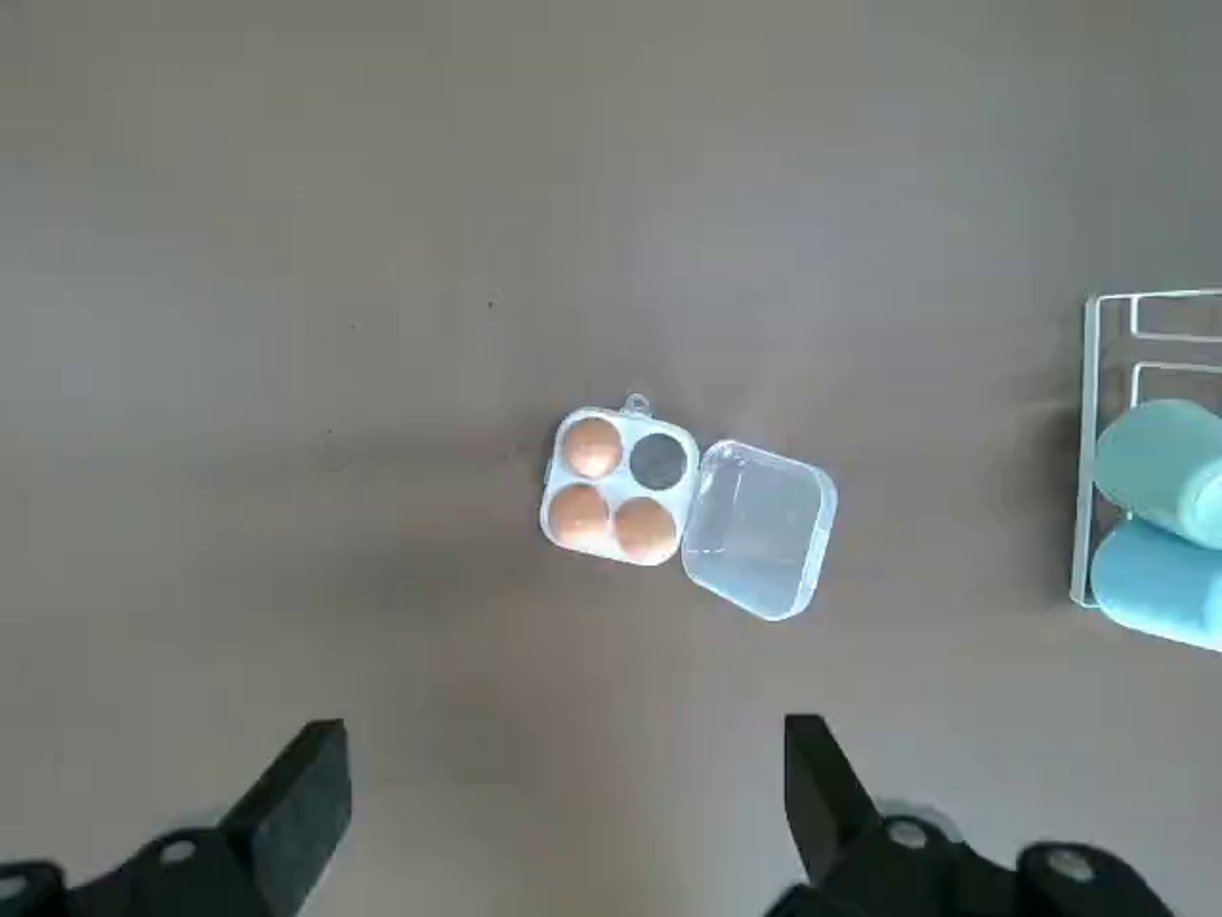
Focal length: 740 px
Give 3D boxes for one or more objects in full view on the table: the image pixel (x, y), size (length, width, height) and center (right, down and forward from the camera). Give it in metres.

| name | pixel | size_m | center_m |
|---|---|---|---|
| clear plastic egg carton | [659, 459] | [0.110, 0.101, 0.049] | [0.007, 0.012, 0.528] |

